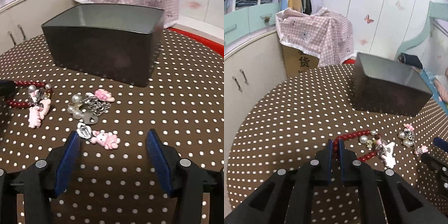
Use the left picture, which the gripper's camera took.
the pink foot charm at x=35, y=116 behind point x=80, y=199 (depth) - 0.042 m
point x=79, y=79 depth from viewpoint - 0.190 m
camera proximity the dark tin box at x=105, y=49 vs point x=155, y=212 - point x=155, y=212
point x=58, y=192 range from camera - 0.066 m
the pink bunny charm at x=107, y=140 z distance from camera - 0.134 m
